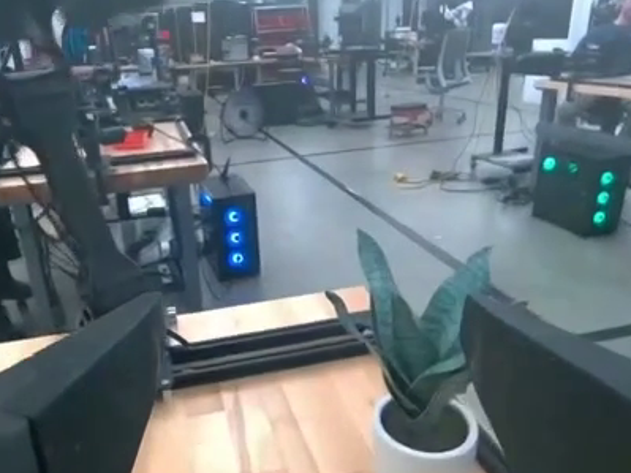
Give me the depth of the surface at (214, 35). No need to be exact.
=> 4.9 metres.
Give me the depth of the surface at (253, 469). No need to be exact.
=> 0.5 metres.
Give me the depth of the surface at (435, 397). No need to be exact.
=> 0.4 metres.
